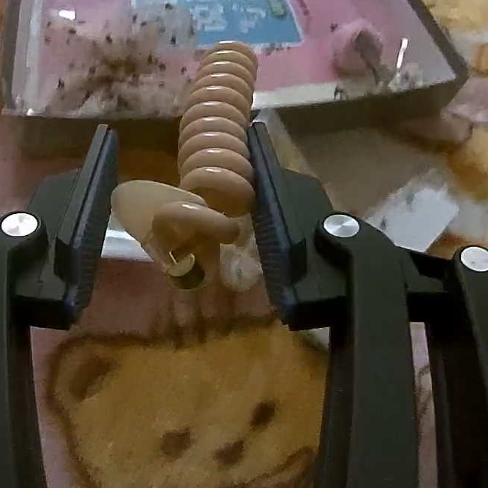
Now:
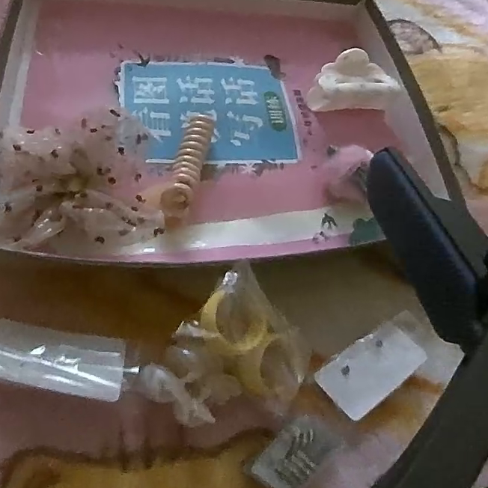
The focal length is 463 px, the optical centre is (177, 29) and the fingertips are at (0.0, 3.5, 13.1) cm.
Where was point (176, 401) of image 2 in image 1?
[227, 263]
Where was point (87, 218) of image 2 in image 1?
[142, 97]
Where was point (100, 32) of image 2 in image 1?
out of view
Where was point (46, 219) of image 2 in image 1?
[97, 98]
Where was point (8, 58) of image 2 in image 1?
out of view
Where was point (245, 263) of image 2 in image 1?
[271, 111]
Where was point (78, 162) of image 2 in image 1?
[129, 51]
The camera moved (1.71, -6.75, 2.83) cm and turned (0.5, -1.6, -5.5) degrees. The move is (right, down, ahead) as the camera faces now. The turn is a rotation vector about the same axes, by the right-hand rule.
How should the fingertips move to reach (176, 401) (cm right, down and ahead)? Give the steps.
Match in image 1: (227, 263)
Lens distortion: too large to triangulate
Depth ≈ 16.8 cm
Right of the camera ≈ -0.1 cm
Down from the camera ≈ 17.8 cm
From the fingertips = (right, down, depth) - fingertips = (-0.1, 17.8, 16.8) - (0.0, 3.5, 13.1) = (-0.1, 14.3, 3.7) cm
Would closing now pinch that exact spot? no
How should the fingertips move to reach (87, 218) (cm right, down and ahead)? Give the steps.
Match in image 1: (142, 97)
Lens distortion: too large to triangulate
Depth ≈ 21.8 cm
Right of the camera ≈ -4.6 cm
Down from the camera ≈ 9.7 cm
From the fingertips = (right, down, depth) - fingertips = (-4.6, 9.7, 21.8) - (0.0, 3.5, 13.1) = (-4.6, 6.2, 8.7) cm
Would closing now pinch that exact spot? no
